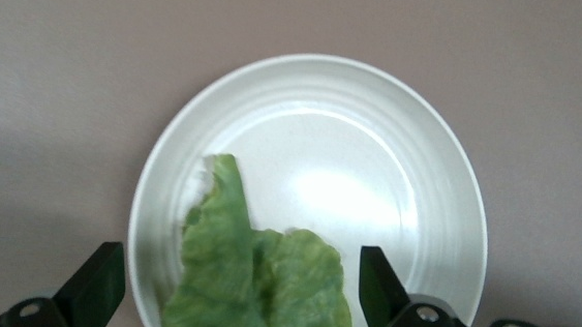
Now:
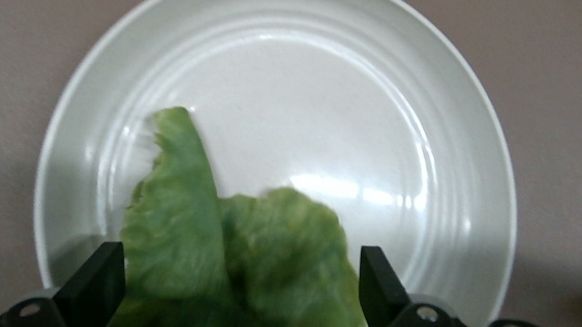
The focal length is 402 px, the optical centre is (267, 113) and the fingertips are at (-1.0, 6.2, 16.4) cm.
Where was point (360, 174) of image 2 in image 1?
[368, 212]
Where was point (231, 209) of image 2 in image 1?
[262, 240]
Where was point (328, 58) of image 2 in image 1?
[348, 125]
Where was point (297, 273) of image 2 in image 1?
[304, 297]
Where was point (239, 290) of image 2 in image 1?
[260, 303]
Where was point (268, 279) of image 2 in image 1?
[282, 298]
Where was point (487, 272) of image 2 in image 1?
[466, 285]
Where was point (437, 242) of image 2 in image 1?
[429, 260]
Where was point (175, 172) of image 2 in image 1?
[223, 203]
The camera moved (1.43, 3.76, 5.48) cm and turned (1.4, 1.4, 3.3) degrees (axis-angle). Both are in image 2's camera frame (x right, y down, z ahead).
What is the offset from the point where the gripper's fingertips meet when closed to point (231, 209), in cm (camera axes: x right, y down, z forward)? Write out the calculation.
Same point in image 1: (262, 240)
Lens distortion: small
Corrected for the turn = (262, 240) rotated by (-1.4, -1.4, -3.3) degrees = (260, 251)
Shift in y = 251 - 209 = 42 px
Pixels from centre = 251 - 113 = 138 px
Depth = (focal length · move down - pixels from centre · move ahead) / shift = (402 · 3.76 - 138 · 5.48) / 42 = (1511.52 - 756.24) / 42 = 755.28 / 42 = 18.0 cm
Right of the camera = (x - centre x) · depth / focal length = (231 - 267) · 18.0 / 402 = -1.6 cm
Down from the camera = (y - centre y) · depth / focal length = (209 - 113) · 18.0 / 402 = 4.3 cm
Offset = (right, down, depth) - fingertips = (-1.6, 4.3, 18.0) - (-1.0, 6.2, 16.4) = (-0.6, -1.9, 1.6) cm
Between the fingers? no
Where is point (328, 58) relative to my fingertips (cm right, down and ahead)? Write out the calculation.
Same point in image 1: (348, 125)
Lens distortion: small
Corrected for the turn = (348, 125) rotated by (-1.4, -1.4, -3.3) degrees = (339, 130)
Shift in y = 130 - 58 = 72 px
Pixels from centre = 130 - 113 = 17 px
Depth = (focal length · move down - pixels from centre · move ahead) / shift = (402 · 3.76 - 17 · 5.48) / 72 = (1511.52 - 93.16) / 72 = 1418.36 / 72 = 19.7 cm
Right of the camera = (x - centre x) · depth / focal length = (328 - 267) · 19.7 / 402 = 3.0 cm
Down from the camera = (y - centre y) · depth / focal length = (58 - 113) · 19.7 / 402 = -2.7 cm
Offset = (right, down, depth) - fingertips = (3.0, -2.7, 19.7) - (-1.0, 6.2, 16.4) = (4.0, -8.9, 3.3) cm
Between the fingers? no
